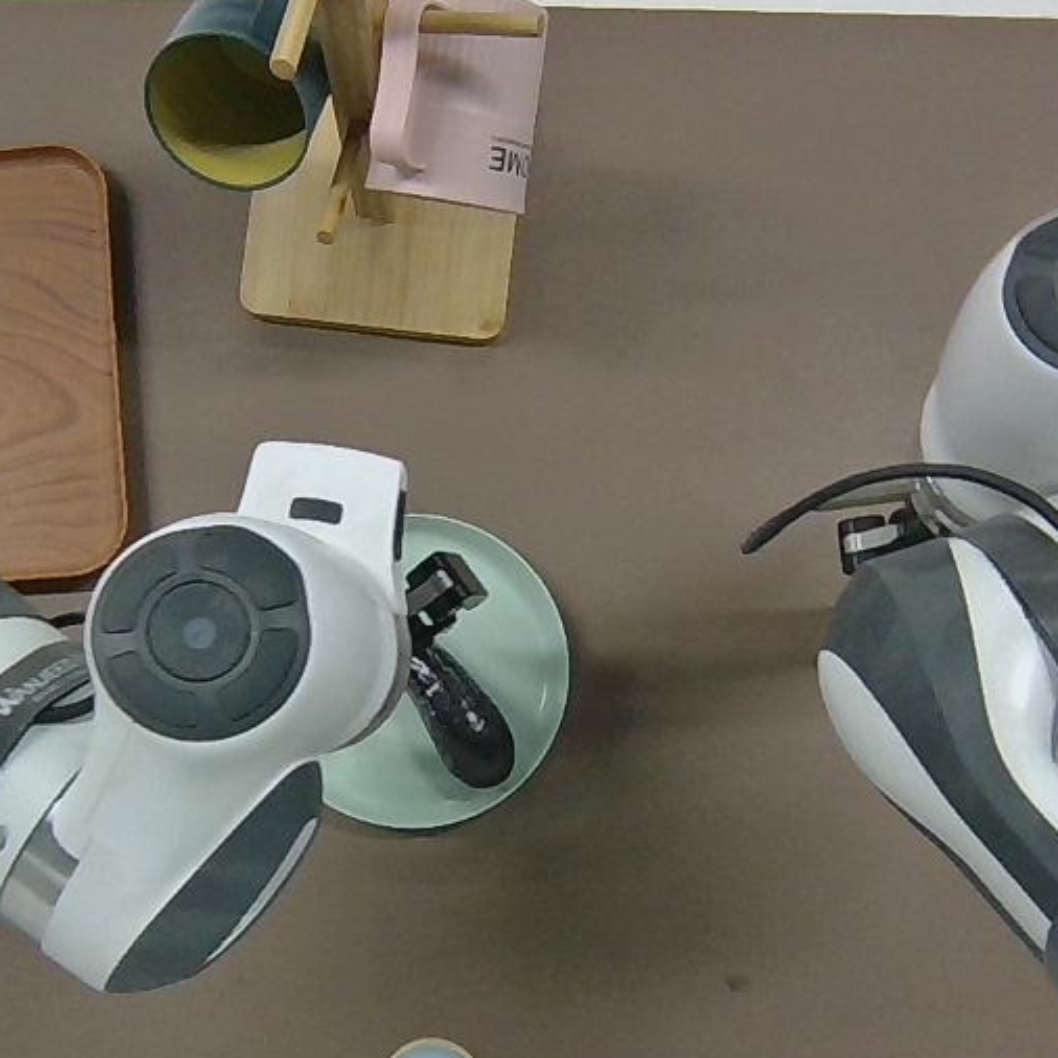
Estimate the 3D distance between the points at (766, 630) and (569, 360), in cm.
20.2
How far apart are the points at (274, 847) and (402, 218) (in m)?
0.500
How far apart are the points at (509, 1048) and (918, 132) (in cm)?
60.9
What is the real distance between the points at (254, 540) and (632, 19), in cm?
58.2
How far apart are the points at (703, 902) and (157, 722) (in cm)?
47.6
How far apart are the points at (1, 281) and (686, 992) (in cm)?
59.1
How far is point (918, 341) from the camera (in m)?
0.876
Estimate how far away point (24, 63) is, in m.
0.883
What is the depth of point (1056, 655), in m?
0.479
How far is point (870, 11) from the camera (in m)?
0.884
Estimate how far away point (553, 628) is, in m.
0.843
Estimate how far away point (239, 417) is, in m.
0.870
